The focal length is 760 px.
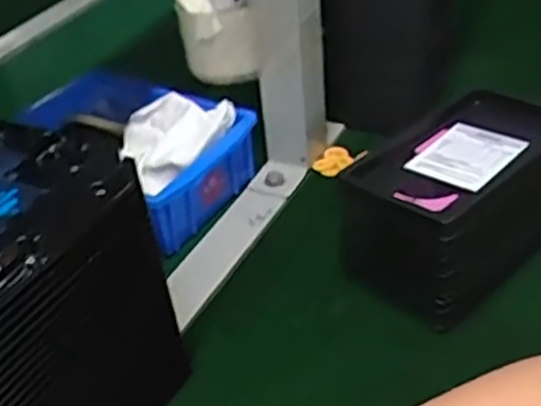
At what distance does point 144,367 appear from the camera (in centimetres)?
46.3

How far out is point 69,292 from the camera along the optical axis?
383 millimetres

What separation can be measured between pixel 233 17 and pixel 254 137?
107mm

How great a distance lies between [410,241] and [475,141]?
0.353ft

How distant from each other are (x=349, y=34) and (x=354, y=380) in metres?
0.610

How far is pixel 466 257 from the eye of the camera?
1.536ft

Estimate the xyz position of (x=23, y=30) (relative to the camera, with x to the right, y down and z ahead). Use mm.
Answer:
(-426, -296, 1305)

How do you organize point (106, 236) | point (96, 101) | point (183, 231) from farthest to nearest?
point (96, 101), point (183, 231), point (106, 236)

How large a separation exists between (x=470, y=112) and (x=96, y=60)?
562 millimetres

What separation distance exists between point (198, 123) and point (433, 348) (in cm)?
26.6

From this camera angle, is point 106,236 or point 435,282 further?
point 435,282

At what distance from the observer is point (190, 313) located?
0.509 meters

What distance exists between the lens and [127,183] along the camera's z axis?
0.415m

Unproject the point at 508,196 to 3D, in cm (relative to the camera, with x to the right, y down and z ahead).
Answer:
(14.9, -0.4, 47.9)

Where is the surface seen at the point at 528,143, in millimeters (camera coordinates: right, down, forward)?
(172, -40, 510)

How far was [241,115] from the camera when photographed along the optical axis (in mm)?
645

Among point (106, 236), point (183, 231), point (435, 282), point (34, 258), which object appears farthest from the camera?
point (183, 231)

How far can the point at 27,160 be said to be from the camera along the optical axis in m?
0.434

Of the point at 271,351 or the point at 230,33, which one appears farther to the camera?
the point at 230,33

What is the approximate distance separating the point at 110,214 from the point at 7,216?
0.169ft

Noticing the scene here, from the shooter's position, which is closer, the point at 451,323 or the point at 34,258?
the point at 34,258

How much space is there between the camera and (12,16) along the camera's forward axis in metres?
1.287

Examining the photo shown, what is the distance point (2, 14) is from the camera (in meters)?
1.281
